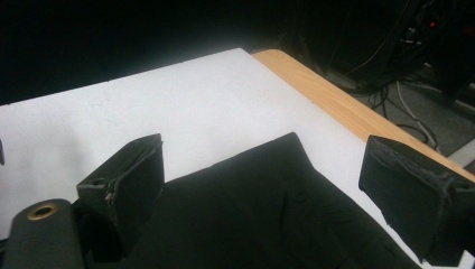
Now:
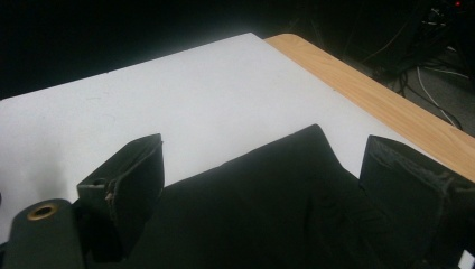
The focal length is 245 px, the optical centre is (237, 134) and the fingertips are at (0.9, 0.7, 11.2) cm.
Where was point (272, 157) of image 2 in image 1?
[255, 160]
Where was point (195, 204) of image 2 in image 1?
[189, 199]
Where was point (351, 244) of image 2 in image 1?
[318, 232]
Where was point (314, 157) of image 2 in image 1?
[291, 161]
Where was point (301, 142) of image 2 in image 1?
[281, 148]
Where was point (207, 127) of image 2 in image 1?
[199, 132]
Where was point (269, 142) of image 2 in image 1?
[253, 147]
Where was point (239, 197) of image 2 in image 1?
[226, 194]
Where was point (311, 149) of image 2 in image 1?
[289, 154]
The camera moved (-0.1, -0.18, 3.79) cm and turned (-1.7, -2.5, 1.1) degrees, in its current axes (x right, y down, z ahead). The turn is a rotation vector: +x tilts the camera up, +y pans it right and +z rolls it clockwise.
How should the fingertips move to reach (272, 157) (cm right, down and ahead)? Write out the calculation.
In image 1: (255, 160)
Lens distortion: small
Without the rotation = (255, 160) rotated by (1.7, 2.5, -1.1) degrees = (266, 152)
Disparity in x = 266 − 272 = -6 px, too small to triangulate
Depth by eye ≈ 23.5 cm
Right of the camera = (x − centre x) × depth / focal length = (272 − 237) × 23.5 / 245 = 3.4 cm
Down from the camera = (y − centre y) × depth / focal length = (157 − 134) × 23.5 / 245 = 2.2 cm
From the fingertips = (right, down, depth) − fingertips = (3.4, 2.2, 23.5) − (0.9, 0.7, 11.2) = (2.5, 1.5, 12.3) cm
Between the fingers? no
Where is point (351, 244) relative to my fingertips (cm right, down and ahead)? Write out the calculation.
In image 1: (318, 232)
Lens distortion: small
Without the rotation = (318, 232) rotated by (1.7, 2.5, -1.1) degrees = (331, 223)
Disparity in y = 223 − 244 = -21 px
Pixels from centre = 223 − 134 = 89 px
Depth = (focal length × move down − pixels from centre × move ahead) / disparity = (245 × (-0.18) − 89 × 3.79) / (-21) = (-44.1 − 337.31) / (-21) = -381.41 / (-21) = 18.2 cm
Right of the camera ≈ 8.5 cm
Down from the camera ≈ 8.3 cm
From the fingertips = (right, down, depth) − fingertips = (8.5, 8.3, 18.2) − (0.9, 0.7, 11.2) = (7.6, 7.6, 7.0) cm
Between the fingers? no
